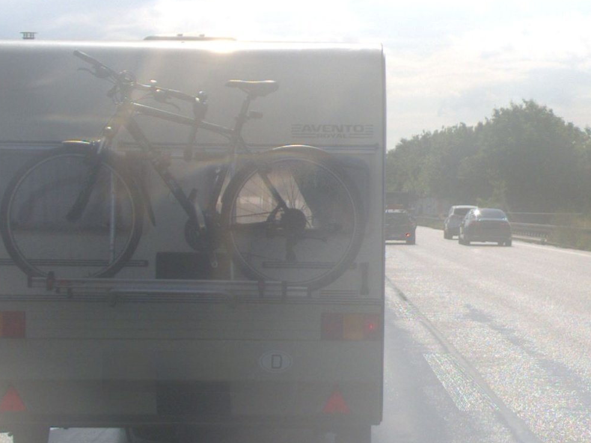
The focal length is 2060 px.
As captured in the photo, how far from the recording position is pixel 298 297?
32.9 feet

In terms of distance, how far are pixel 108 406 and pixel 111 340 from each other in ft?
1.15

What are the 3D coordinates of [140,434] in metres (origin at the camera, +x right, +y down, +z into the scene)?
(-0.81, 1.11, 10.80)

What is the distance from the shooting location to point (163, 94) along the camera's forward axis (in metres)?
9.97

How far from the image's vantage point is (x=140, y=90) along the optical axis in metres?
9.99

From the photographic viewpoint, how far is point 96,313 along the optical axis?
1029 cm

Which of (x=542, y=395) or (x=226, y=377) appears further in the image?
(x=542, y=395)

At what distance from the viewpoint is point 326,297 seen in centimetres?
1007

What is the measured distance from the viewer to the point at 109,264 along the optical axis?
10336 millimetres

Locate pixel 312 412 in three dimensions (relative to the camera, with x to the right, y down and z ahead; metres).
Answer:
(0.08, 0.95, 10.37)

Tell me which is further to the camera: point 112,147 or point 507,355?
point 507,355

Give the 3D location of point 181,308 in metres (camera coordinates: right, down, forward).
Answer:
(-0.57, 0.43, 10.24)

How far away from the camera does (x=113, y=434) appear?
1083 cm

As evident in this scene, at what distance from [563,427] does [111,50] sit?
16.0ft

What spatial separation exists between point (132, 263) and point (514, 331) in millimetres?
15232

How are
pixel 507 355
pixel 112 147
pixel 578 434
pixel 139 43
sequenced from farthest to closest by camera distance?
pixel 507 355, pixel 578 434, pixel 139 43, pixel 112 147

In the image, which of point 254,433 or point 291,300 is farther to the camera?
point 254,433

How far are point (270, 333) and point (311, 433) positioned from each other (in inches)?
27.9

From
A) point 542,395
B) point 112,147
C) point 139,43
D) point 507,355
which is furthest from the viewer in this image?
point 507,355

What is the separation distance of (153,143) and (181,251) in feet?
1.95

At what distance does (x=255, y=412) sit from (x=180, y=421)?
0.38m

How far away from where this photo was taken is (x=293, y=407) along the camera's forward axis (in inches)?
408

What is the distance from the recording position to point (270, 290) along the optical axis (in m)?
9.90
